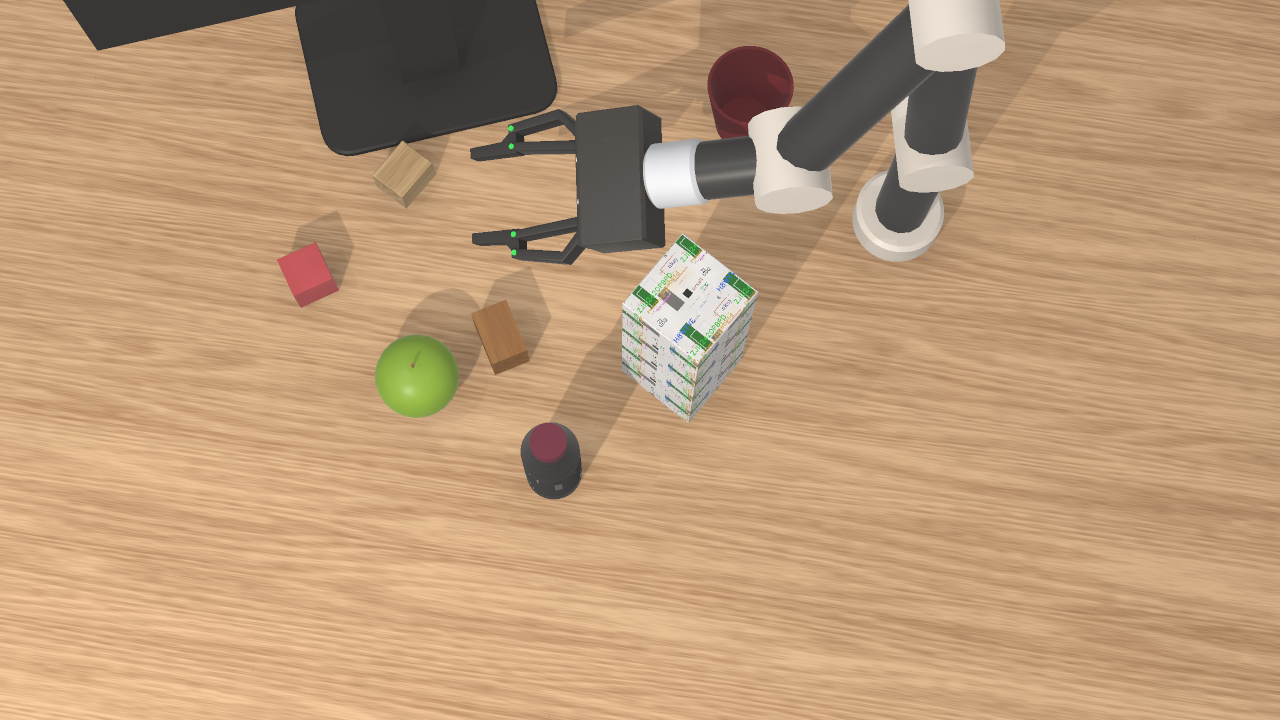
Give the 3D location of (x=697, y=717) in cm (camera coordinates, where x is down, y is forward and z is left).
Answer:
(30.0, 145.5, -4.8)

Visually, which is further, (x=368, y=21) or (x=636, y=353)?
(x=368, y=21)

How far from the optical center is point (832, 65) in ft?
5.275

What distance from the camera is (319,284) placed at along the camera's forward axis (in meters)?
1.511

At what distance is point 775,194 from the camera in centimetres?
130.6

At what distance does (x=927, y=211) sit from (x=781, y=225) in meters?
0.140

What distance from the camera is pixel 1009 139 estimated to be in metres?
1.591

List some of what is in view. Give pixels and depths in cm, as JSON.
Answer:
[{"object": "block", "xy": [404, 174], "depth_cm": 154.3}, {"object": "bottle", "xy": [551, 460], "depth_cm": 138.5}]

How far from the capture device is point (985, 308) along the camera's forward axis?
5.083 feet

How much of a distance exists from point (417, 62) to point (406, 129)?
0.207 ft

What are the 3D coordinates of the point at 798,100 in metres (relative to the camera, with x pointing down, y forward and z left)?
(-0.239, 1.598, -0.146)

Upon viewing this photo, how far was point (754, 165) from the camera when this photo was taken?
1317 millimetres

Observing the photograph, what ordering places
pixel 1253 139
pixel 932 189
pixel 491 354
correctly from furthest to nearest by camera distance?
pixel 1253 139 > pixel 491 354 > pixel 932 189

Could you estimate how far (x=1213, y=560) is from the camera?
1.494 m

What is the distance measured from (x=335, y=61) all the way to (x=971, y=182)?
0.593 m

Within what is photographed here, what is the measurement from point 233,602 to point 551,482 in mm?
297

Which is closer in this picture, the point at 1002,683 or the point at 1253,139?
the point at 1002,683

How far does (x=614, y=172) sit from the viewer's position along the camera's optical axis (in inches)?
53.61
